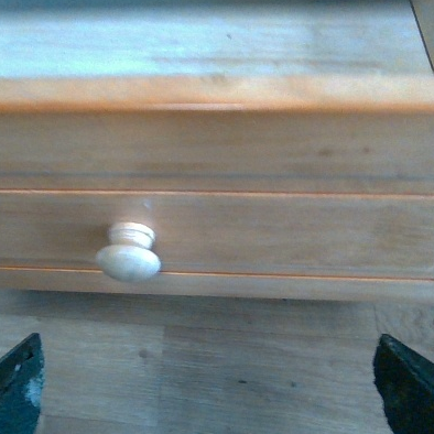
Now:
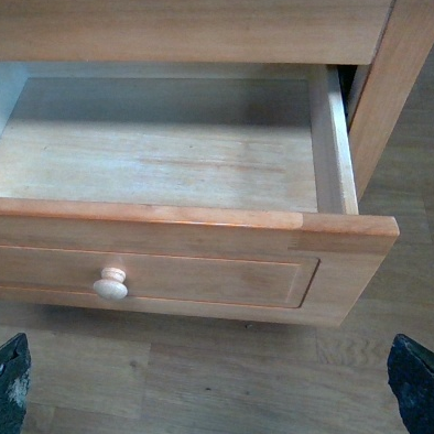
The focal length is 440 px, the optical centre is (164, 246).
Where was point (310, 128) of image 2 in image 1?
[409, 2]
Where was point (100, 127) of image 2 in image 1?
[87, 17]
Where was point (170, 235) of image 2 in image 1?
[262, 141]
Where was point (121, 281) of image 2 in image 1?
[148, 247]
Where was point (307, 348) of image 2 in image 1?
[364, 323]
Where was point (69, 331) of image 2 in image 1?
[59, 315]
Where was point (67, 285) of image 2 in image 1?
[49, 259]
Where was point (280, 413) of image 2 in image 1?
[337, 409]
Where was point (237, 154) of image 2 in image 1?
[302, 44]
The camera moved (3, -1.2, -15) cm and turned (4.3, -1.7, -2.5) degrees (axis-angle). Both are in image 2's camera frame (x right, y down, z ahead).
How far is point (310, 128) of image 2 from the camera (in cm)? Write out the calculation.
Match in image 1: (409, 2)
Lens distortion: small
Without the rotation = (409, 2) rotated by (-4.3, 1.7, 2.5) degrees = (426, 51)
Disparity in x = 426 - 310 = 116 px
Pixels from centre = 426 - 164 = 262 px
Depth = (focal length · move right - pixels from centre · move ahead) / disparity = (440 · 3 - 262 · (-15)) / 116 = (1320 - (-3930)) / 116 = 5250 / 116 = 45.3 cm
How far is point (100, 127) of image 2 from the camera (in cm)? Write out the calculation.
Match in image 1: (87, 17)
Lens distortion: small
Without the rotation = (87, 17) rotated by (-4.3, 1.7, 2.5) degrees = (112, 56)
Disparity in y = 56 - 127 = -71 px
Pixels from centre = 56 - 246 = -190 px
Depth = (focal length · move down - pixels from centre · move ahead) / disparity = (440 · (-1.2) - (-190) · (-15)) / (-71) = (-528 - 2850) / (-71) = -3378 / (-71) = 47.6 cm
